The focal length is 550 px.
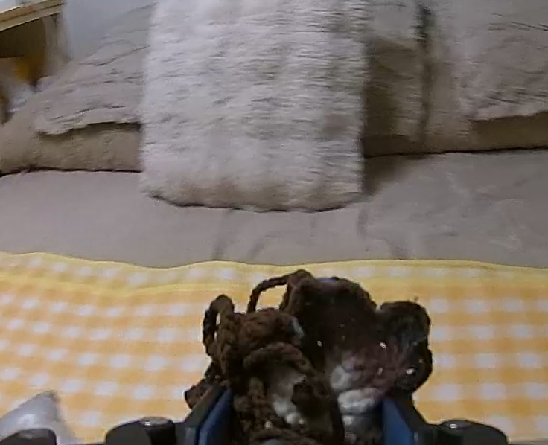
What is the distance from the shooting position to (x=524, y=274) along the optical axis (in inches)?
22.13

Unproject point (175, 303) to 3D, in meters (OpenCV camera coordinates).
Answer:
(-0.110, 0.089, 0.606)

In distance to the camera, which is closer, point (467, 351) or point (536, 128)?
point (467, 351)

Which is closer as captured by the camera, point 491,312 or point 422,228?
point 491,312

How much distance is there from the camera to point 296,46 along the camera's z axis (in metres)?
0.756

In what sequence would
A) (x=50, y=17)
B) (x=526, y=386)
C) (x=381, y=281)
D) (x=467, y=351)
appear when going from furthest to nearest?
(x=50, y=17)
(x=381, y=281)
(x=467, y=351)
(x=526, y=386)

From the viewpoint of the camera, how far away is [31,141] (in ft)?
3.217

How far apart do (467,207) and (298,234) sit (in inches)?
9.30

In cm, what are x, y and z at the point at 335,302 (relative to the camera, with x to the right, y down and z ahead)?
(1.5, 2.0, 13.7)

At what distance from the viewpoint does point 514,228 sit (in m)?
0.657

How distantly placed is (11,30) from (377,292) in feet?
3.706

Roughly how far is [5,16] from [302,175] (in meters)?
0.761

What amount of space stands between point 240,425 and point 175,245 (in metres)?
0.628

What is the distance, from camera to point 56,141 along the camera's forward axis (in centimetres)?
97.4

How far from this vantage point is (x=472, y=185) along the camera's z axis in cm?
79.3

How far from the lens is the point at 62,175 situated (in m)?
0.991

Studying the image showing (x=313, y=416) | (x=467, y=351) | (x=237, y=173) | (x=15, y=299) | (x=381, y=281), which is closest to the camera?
(x=313, y=416)

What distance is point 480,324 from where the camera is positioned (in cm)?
50.2

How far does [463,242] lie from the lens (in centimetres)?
64.4

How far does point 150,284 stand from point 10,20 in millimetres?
763

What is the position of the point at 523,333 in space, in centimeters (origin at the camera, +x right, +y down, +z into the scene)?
(23.7, 10.3, 48.3)

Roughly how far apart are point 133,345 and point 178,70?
44.5 centimetres

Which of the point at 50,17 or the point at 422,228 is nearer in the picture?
the point at 422,228
